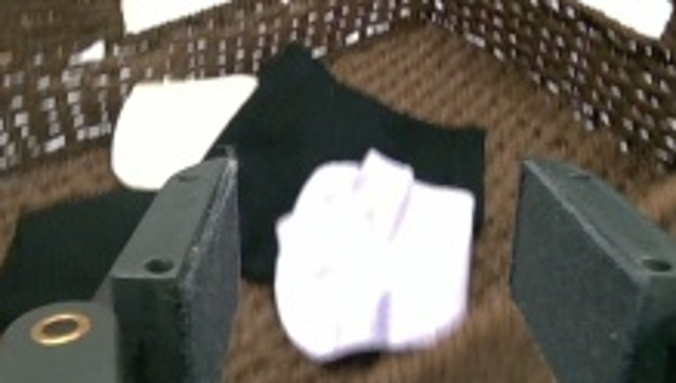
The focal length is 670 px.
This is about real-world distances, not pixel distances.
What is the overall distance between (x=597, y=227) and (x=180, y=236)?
5.1 cm

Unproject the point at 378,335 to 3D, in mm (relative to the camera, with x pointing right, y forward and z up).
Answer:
(17, 286, -61)

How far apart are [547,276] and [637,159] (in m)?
0.328

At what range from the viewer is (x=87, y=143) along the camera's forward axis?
1.189 feet

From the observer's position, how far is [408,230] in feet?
1.029

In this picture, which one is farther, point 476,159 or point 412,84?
point 412,84

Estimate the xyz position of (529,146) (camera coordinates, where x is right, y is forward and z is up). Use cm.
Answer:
(11.0, 39.1, 2.6)

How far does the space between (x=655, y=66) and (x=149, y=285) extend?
0.354 m

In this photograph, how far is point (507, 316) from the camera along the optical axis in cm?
16.9

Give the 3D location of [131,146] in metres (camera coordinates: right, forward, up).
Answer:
(-0.107, 0.341, 0.023)

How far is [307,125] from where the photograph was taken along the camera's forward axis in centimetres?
34.0

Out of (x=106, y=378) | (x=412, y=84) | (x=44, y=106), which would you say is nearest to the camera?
(x=106, y=378)

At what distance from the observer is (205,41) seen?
375 mm

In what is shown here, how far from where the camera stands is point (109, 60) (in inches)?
13.52

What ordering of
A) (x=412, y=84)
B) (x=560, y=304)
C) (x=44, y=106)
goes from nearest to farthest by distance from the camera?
(x=560, y=304) < (x=44, y=106) < (x=412, y=84)

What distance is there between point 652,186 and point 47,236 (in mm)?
315

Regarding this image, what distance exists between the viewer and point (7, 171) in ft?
1.134

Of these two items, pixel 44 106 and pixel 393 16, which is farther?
pixel 393 16

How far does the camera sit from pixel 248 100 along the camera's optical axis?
0.343m

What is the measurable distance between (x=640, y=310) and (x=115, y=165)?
300 mm

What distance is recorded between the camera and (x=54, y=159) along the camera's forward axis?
35.6 cm

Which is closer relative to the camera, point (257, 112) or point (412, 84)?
point (257, 112)

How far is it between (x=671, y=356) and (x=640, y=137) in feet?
1.130
